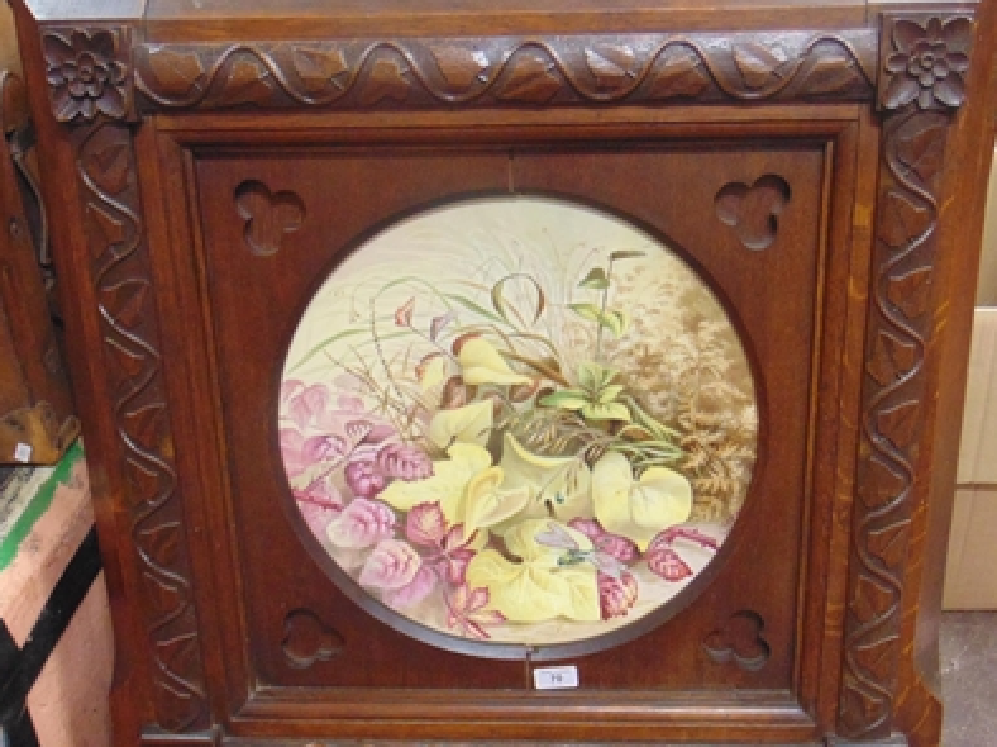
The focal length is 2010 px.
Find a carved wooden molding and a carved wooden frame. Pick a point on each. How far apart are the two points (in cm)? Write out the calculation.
Carved wooden molding: at (509, 72), depth ≈ 162.0 cm
Carved wooden frame: at (520, 84), depth ≈ 162.2 cm
Offset in the image plane ≈ 1.3 cm
Depth offset = 162.2 - 162.0 = 0.2 cm
Straight-line distance = √(offset in the image plane² + depth offset²) = √(1.3² + 0.2²) = 1.3 cm
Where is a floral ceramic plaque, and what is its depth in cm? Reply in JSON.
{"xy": [520, 421], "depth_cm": 177.9}
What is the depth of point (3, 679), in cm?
177.7
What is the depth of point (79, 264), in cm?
170.5
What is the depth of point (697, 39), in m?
1.609
